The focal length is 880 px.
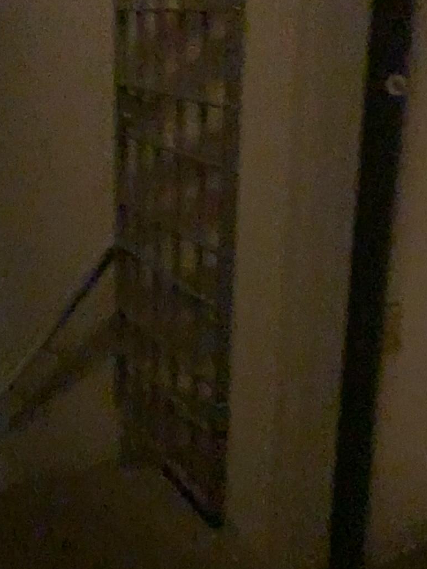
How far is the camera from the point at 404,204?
6.15 feet

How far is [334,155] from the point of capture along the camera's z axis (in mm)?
1789

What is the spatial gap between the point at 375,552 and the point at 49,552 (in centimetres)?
86

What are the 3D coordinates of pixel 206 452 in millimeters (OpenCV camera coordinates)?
(-21, 500, 2602)

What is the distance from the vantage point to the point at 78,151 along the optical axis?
13.2 ft

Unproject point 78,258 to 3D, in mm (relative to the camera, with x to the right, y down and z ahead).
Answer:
(-642, -123, 4202)

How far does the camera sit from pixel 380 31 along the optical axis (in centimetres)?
171

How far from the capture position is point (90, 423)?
4248mm

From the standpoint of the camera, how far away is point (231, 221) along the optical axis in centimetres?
230

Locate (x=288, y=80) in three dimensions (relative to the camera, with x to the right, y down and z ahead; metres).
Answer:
(0.17, -0.45, 1.94)

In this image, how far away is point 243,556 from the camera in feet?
7.43

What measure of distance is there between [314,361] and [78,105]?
94.1 inches

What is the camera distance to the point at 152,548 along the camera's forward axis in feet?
7.78

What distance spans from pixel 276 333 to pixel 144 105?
1188mm

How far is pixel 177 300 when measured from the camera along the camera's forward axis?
2.80 metres
